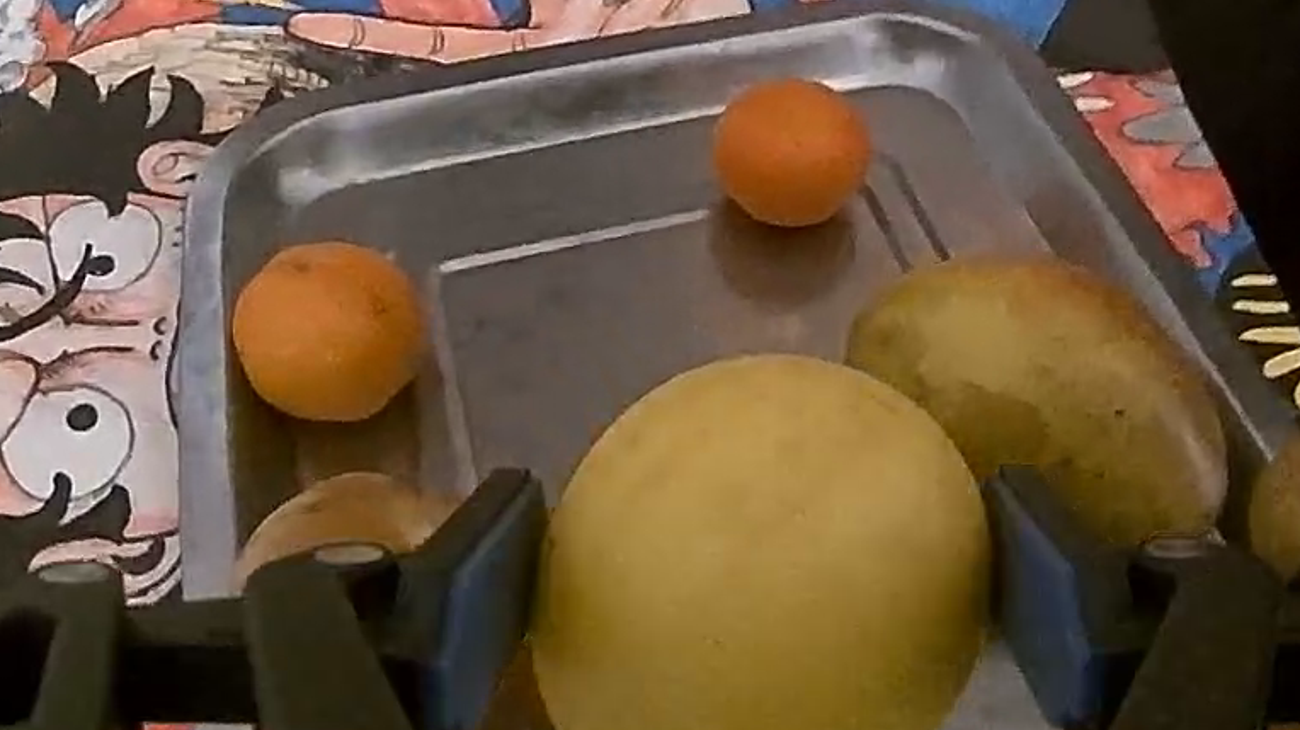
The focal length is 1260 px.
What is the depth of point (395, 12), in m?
0.325
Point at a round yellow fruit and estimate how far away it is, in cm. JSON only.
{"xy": [764, 572], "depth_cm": 12.6}
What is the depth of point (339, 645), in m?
0.088
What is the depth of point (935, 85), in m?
0.316
